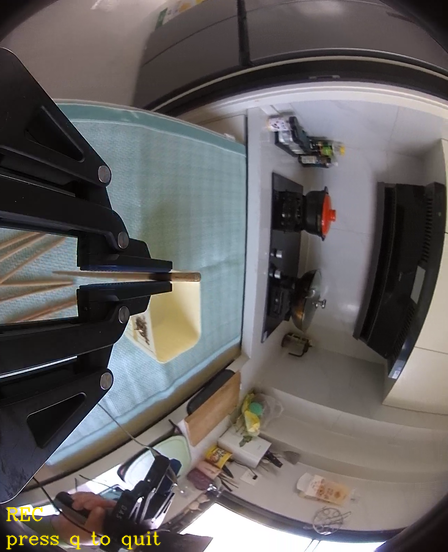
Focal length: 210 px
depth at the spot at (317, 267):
46.9 inches
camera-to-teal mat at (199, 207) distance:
22.1 inches
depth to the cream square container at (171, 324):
18.9 inches
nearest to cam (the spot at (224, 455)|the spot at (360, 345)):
the spot at (224, 455)
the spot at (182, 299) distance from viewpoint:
18.1 inches
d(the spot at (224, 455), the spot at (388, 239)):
53.1 inches
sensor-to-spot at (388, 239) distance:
31.5 inches
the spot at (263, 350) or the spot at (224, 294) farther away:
the spot at (263, 350)
